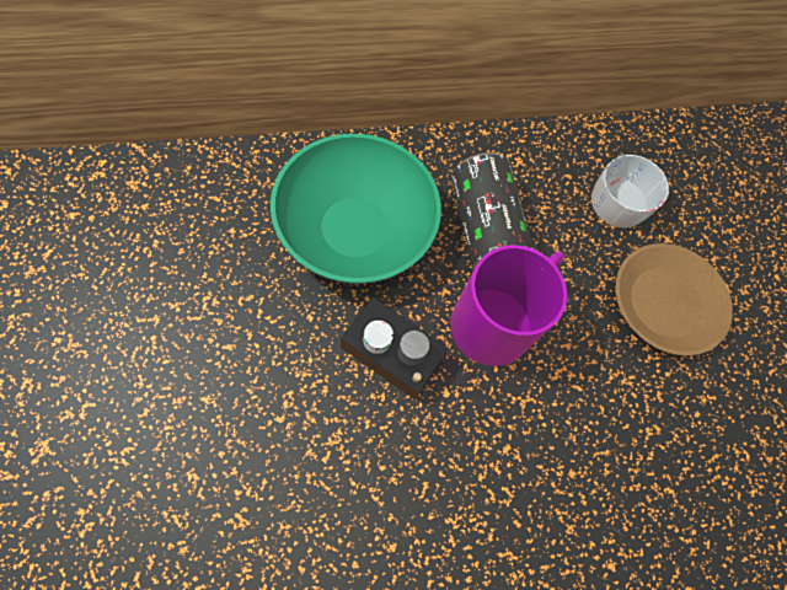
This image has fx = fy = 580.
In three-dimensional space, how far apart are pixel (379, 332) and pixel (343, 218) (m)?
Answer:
Around 0.160 metres
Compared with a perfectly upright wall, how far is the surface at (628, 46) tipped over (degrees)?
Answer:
Around 0 deg
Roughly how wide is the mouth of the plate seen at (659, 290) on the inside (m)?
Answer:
Around 0.122 metres
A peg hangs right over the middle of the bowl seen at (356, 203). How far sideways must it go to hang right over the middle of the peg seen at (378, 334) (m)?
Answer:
Around 0.142 metres
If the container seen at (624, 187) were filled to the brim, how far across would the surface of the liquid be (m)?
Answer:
Around 0.071 metres
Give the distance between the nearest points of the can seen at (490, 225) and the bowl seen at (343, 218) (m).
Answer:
Around 0.028 metres
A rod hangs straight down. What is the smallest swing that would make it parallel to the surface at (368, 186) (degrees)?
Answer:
Around 55 deg
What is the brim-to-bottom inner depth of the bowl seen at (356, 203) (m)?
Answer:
Around 0.049 metres
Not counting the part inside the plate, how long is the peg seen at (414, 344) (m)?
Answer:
Around 0.025 metres
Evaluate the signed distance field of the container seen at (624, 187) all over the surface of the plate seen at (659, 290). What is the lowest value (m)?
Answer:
Around 0.030 metres
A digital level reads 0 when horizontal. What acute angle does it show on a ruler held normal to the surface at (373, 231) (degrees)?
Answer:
Around 90 deg
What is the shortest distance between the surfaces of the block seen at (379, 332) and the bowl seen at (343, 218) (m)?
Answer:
Around 0.015 metres
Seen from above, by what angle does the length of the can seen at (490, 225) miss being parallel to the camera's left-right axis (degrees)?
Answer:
Around 81 deg
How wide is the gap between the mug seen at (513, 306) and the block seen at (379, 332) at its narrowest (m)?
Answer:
Around 0.020 metres
